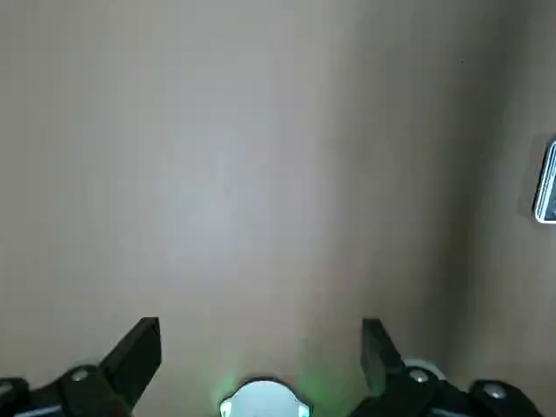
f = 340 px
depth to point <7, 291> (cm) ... 67.5
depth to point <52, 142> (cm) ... 59.8
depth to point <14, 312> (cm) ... 68.7
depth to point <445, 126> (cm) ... 57.3
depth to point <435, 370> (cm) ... 69.6
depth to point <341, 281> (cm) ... 65.1
